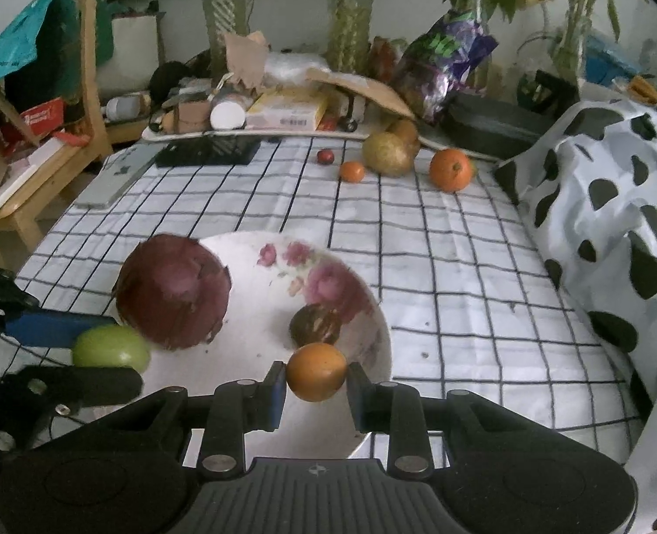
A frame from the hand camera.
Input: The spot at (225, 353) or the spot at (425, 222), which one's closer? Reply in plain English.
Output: the spot at (225, 353)
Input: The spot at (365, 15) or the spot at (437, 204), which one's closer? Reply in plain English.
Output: the spot at (437, 204)
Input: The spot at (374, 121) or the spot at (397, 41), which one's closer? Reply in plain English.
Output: the spot at (374, 121)
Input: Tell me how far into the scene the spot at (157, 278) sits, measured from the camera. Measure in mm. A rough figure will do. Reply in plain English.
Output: 165 millimetres or so.
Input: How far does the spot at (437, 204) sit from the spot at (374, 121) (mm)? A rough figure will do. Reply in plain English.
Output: About 221 millimetres.
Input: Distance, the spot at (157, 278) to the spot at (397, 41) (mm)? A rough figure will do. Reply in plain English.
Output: 874 millimetres or so.
